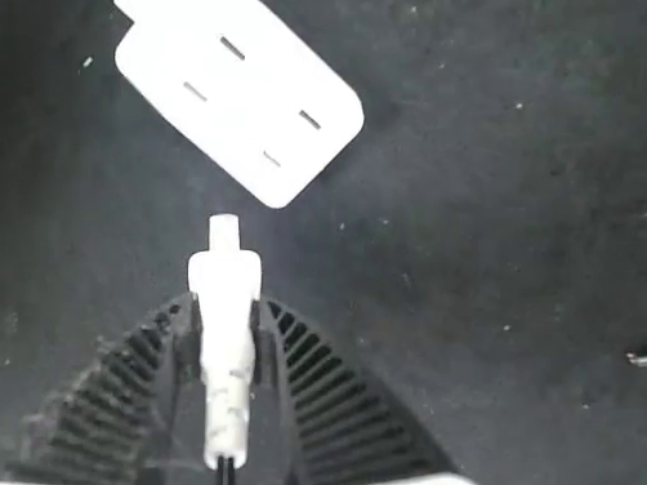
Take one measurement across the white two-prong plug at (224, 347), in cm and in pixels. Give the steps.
Actual size ≈ 5.3 cm
Endpoints: (224, 214), (224, 458)
Size in pixels = 458 - 214 = 244 px
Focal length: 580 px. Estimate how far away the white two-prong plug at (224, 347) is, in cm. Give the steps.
Distance = focal length · actual size / size in pixels = 580 · 5.3 / 244 = 12.6 cm
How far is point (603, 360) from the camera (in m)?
0.172
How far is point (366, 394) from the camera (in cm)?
9.8
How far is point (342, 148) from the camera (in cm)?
13.7
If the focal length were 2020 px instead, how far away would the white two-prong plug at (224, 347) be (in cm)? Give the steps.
Distance = focal length · actual size / size in pixels = 2020 · 5.3 / 244 = 43.9 cm
